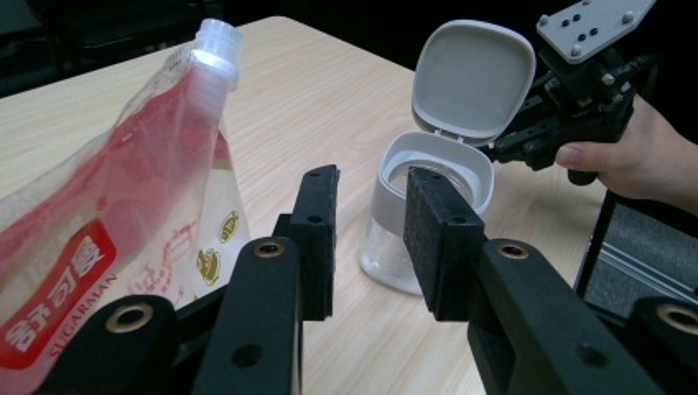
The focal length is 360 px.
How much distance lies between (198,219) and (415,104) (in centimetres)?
19.7

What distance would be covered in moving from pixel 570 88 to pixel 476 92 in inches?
2.41

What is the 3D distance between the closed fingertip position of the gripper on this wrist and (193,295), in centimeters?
8.0

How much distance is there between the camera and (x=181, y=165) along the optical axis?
122 mm

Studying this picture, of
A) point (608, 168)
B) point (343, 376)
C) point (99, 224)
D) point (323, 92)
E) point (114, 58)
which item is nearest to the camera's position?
point (99, 224)

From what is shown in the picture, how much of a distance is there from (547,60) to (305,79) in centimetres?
33.7

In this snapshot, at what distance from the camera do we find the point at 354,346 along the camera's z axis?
0.837 ft

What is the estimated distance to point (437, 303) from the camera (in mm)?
85

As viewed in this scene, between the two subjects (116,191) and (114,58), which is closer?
(116,191)

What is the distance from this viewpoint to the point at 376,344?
0.26m

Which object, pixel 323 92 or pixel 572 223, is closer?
pixel 572 223

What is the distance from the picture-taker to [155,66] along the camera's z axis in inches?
19.45

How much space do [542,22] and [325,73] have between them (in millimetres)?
336

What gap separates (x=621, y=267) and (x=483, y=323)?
1376 mm

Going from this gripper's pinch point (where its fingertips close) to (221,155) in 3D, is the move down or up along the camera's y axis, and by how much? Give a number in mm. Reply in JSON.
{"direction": "up", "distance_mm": 26}

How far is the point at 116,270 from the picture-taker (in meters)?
0.10

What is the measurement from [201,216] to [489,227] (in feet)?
0.92

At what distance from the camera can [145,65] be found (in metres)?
0.49

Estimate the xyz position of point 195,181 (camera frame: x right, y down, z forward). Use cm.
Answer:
(-5.7, -0.6, 13.1)

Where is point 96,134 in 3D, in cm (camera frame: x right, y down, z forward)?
(-27.4, -6.9, 38.4)

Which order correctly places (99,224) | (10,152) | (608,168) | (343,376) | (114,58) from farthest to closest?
1. (114,58)
2. (10,152)
3. (608,168)
4. (343,376)
5. (99,224)

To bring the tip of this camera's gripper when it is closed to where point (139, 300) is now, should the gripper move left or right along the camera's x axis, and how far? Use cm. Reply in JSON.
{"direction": "left", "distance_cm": 4.6}

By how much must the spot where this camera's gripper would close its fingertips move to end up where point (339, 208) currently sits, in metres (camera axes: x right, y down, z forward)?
(-0.018, 0.003, 0.232)

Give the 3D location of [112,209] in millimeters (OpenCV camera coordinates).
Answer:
(-66, 3, 100)

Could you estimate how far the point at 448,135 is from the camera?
27.9 cm

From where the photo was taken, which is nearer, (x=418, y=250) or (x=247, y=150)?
(x=418, y=250)

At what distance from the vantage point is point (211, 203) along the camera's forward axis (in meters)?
0.15
